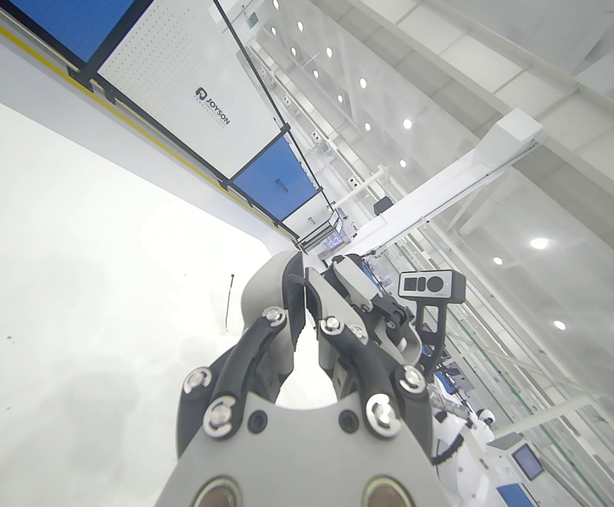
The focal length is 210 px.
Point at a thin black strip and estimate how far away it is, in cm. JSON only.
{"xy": [286, 127], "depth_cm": 220.6}
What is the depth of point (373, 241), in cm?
390.9
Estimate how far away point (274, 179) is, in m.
2.69
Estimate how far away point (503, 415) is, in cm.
435.2
